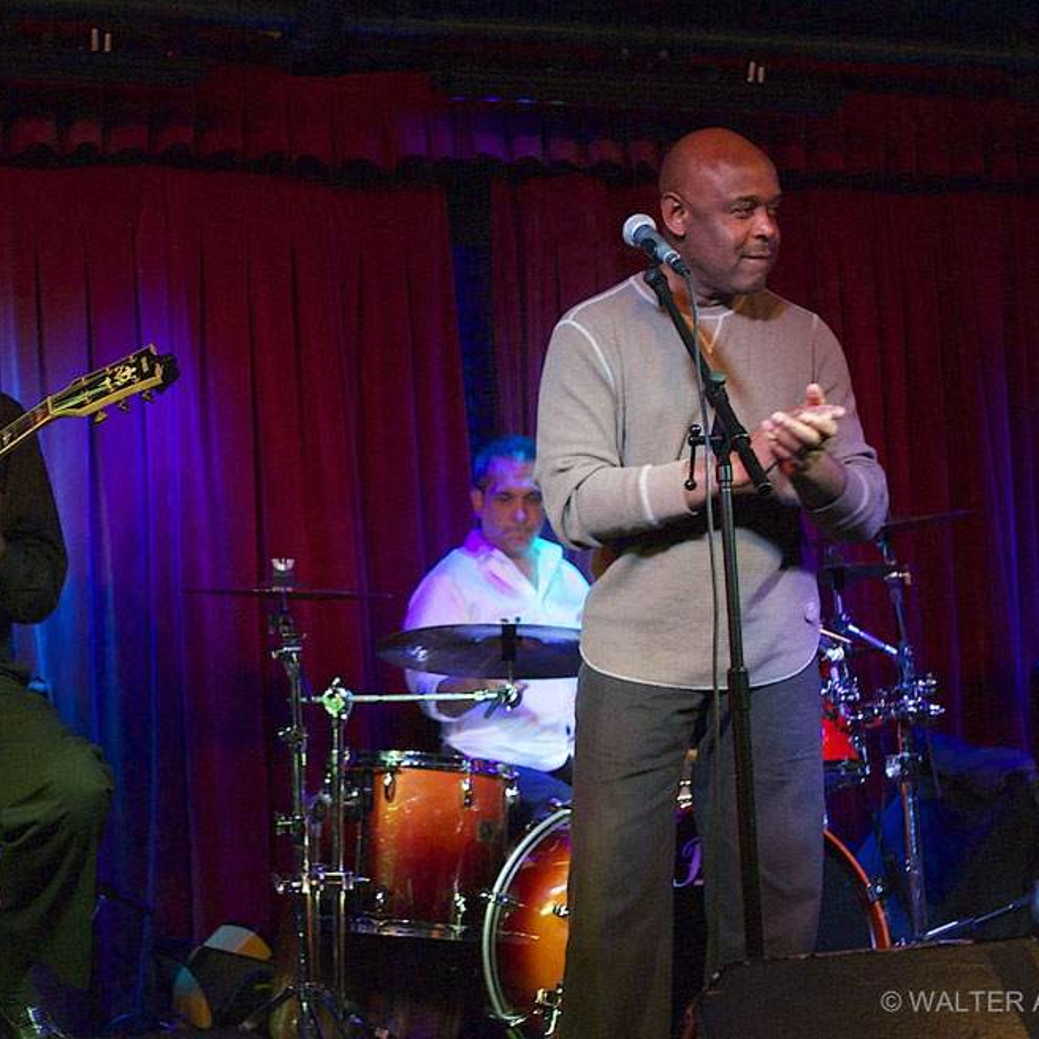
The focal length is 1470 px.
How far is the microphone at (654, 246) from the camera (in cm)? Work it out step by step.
Edges: (622, 226), (688, 272)
Actual size parallel to the image plane ≈ 14.4 cm
Apparent size = √((688 - 622)² + (272 - 226)²) = 80 px
Distance = focal length × actual size / apparent size = 1470 × 14.4 / 80 = 264.6 cm
